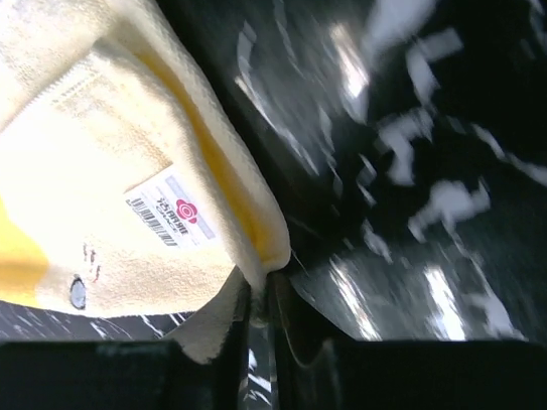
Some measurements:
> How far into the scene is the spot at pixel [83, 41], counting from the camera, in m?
0.125 m
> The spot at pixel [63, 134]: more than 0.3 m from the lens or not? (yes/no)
No
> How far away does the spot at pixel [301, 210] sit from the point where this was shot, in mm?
123 mm
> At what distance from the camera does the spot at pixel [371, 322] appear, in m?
0.140 m
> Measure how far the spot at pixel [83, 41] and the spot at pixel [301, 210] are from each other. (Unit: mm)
88 mm
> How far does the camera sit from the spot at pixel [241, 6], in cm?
9.3 cm
